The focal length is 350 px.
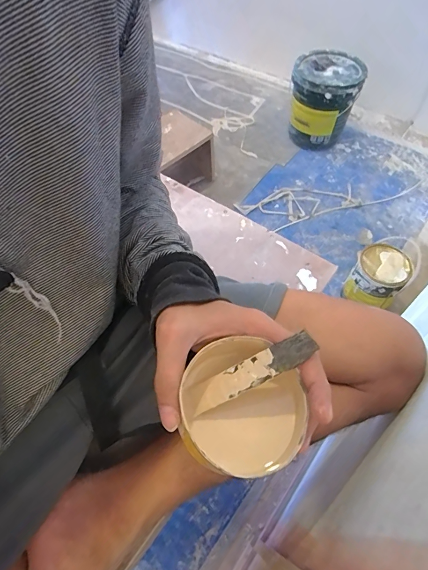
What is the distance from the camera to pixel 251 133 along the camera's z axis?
5.549 feet

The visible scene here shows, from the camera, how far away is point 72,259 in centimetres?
29.5

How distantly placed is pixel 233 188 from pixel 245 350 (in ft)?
4.43

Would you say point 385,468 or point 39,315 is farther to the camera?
point 385,468

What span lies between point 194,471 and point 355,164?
59.59 inches

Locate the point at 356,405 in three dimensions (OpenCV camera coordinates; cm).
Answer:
(16.4, 13.8, 40.4)

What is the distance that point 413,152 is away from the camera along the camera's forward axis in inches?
61.90

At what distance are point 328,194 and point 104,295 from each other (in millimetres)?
1340

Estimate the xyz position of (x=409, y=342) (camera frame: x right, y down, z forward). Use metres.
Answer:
(0.227, 0.067, 0.409)

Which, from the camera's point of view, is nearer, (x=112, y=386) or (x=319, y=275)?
(x=112, y=386)

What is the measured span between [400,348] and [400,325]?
0.094ft

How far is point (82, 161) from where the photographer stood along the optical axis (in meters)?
0.25

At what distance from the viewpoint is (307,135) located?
1.56 m

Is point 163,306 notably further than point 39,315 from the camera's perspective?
No

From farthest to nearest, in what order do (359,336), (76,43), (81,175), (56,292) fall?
1. (359,336)
2. (56,292)
3. (81,175)
4. (76,43)

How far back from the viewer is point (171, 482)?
0.39 metres

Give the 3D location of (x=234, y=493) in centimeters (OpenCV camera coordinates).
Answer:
(5.5, 56.3, 95.0)

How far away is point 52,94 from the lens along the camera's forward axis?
0.728ft

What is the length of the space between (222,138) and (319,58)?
509mm

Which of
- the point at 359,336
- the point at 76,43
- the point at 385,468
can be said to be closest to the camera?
the point at 76,43

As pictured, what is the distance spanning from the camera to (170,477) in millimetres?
393

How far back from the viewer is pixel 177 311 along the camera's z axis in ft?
0.83

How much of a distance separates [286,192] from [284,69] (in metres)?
0.71
